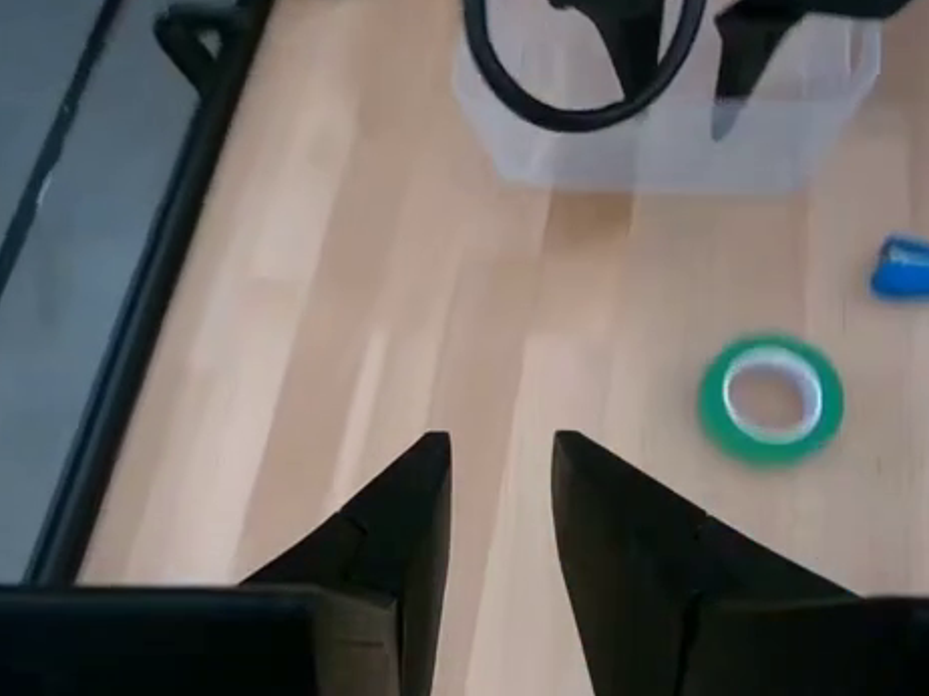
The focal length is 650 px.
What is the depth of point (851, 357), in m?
0.32
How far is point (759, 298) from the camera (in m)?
0.34
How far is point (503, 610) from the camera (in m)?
0.32
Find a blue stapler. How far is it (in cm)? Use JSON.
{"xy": [925, 270], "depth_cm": 30.9}
